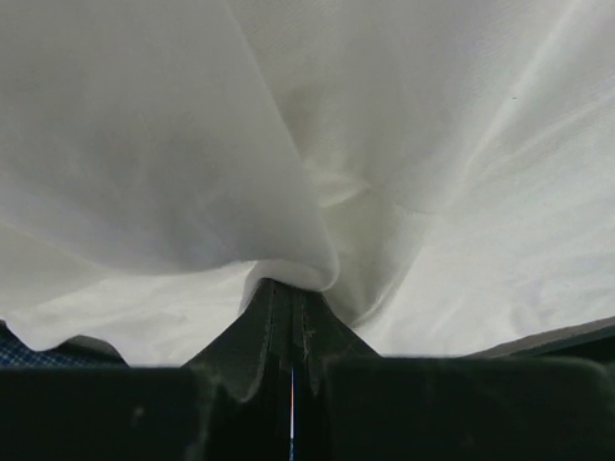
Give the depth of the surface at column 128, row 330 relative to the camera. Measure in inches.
~8.6 inches
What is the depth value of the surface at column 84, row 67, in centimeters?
~9.3 centimeters
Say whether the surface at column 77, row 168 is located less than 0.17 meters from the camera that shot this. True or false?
true
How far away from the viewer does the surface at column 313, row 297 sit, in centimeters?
~11.6 centimeters
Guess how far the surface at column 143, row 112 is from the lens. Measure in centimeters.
~10.2 centimeters
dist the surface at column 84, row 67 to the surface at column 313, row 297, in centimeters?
~6.9 centimeters
